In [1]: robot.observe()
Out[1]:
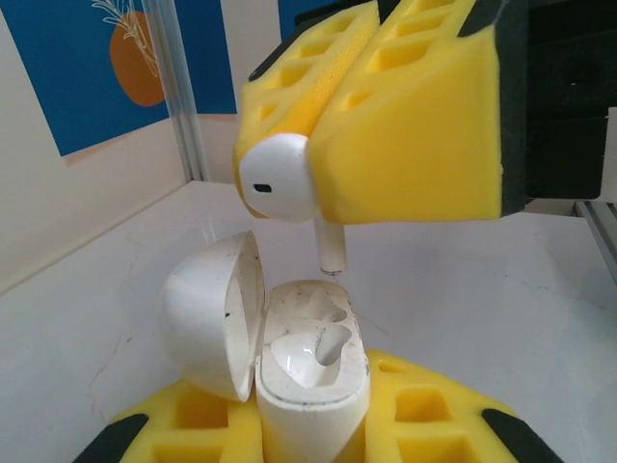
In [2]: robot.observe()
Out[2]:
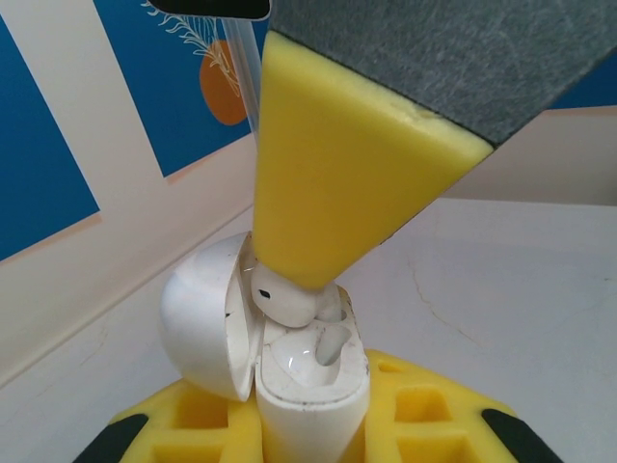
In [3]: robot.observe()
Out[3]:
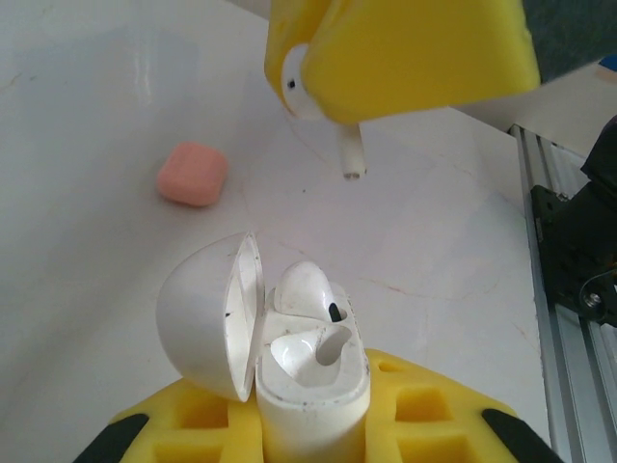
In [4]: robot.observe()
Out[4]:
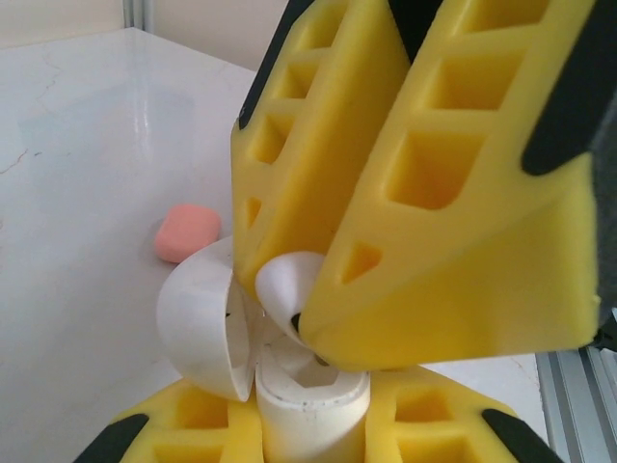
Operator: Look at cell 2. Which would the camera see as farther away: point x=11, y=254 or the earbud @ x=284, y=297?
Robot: Probably point x=11, y=254.
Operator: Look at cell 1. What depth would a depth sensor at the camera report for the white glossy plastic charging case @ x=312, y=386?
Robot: The depth is 63 mm.
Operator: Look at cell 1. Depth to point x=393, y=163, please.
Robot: Looks like 62 mm.
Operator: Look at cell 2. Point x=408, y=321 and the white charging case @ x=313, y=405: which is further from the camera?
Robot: That's point x=408, y=321.
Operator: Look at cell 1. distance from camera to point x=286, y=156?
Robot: Roughly 61 mm.
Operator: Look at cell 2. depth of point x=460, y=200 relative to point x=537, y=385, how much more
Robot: My estimate is 319 mm.
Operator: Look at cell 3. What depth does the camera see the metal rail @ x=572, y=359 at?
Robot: About 289 mm.
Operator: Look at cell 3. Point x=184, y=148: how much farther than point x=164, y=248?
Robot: Approximately 45 mm.
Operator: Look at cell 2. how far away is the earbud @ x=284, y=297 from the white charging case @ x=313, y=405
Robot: ~21 mm
